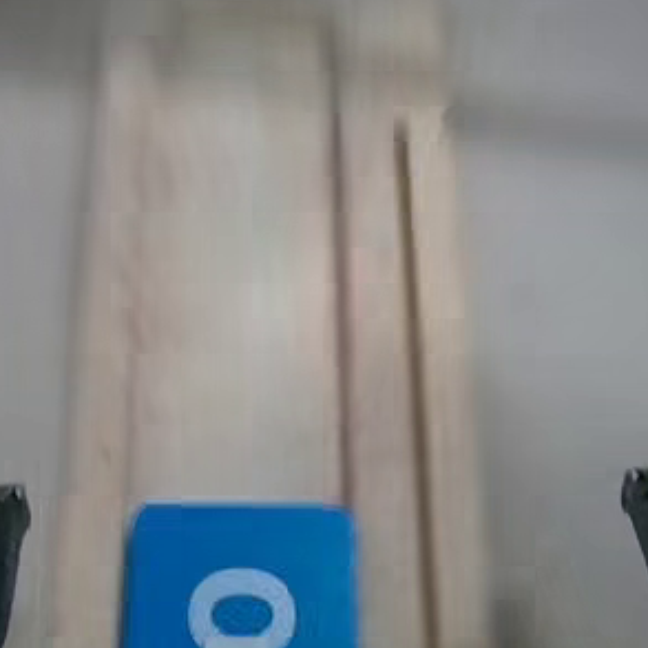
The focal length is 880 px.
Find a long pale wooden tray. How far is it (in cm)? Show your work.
Position in the image: (275, 350)
Edge pixels: (65, 496), (478, 496)
Size in the image = 478 − 65 = 413 px
Actual size ≈ 6.3 cm
Depth = focal length × actual size / size in the image = 880 × 6.3 / 413 = 13.4 cm
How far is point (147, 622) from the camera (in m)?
0.117
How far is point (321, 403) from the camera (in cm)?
14.0
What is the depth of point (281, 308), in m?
0.147
